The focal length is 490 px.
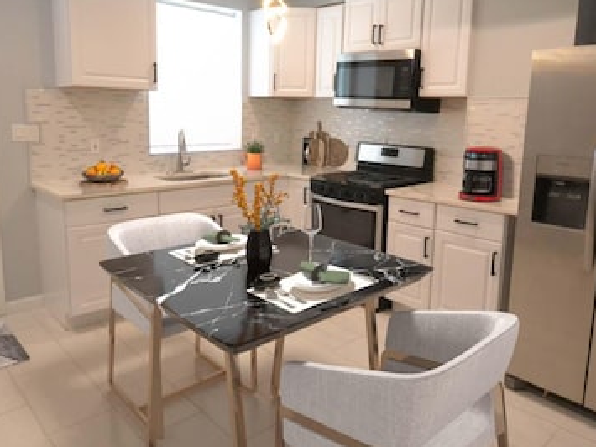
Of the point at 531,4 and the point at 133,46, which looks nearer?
the point at 531,4

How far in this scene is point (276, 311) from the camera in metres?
1.58

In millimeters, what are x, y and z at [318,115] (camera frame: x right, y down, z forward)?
(196, -1027, 4532)

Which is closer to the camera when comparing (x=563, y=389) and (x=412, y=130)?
(x=563, y=389)

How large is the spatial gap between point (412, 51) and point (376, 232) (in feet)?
4.21

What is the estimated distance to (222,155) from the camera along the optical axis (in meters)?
4.44

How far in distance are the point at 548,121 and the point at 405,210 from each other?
1119mm

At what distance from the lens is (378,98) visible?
3.53 metres

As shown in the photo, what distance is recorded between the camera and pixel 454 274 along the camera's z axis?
3.02m

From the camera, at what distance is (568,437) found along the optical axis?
228 centimetres

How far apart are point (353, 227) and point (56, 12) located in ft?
8.23

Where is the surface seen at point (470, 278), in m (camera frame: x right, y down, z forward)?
(1.05, 0.32, 2.93)

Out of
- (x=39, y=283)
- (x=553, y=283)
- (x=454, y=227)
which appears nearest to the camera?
(x=553, y=283)

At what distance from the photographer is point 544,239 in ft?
7.84

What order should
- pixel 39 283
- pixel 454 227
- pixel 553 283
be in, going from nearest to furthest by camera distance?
1. pixel 553 283
2. pixel 454 227
3. pixel 39 283

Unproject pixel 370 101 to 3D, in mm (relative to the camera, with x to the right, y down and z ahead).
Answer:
(545, -916, 3583)

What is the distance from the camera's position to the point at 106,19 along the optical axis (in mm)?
3265

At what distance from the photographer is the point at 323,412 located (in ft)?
4.34

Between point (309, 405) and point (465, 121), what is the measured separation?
2.62 m

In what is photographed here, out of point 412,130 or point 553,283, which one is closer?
point 553,283

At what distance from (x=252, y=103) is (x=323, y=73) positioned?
0.81m

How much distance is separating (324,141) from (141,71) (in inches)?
66.1

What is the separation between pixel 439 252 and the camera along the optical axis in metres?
3.08
